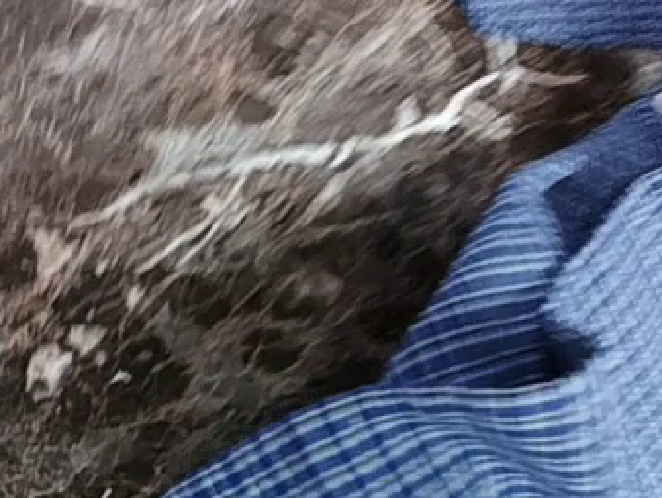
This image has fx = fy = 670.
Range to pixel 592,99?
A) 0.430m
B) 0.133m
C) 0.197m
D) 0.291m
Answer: D) 0.291m
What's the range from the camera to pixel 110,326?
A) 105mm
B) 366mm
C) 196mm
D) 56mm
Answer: C) 196mm
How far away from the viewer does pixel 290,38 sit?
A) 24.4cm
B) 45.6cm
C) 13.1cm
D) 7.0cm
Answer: A) 24.4cm
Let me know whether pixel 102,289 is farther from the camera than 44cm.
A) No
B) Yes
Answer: A) No
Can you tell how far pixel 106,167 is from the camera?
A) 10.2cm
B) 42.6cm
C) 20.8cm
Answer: C) 20.8cm
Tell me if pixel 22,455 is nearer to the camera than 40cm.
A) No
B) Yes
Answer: B) Yes
